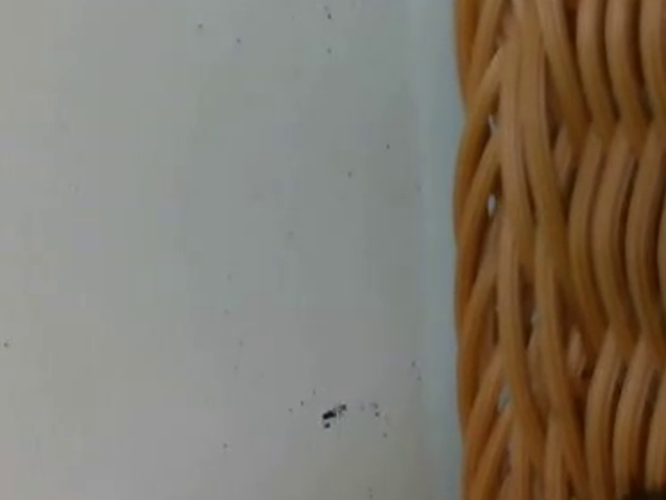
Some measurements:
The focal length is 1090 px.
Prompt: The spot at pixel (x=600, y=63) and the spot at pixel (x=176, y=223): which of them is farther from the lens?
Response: That would be the spot at pixel (x=176, y=223).

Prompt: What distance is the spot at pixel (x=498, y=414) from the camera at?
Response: 6.2 inches.

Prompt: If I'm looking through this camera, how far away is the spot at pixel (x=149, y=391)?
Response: Estimated at 8.8 inches.

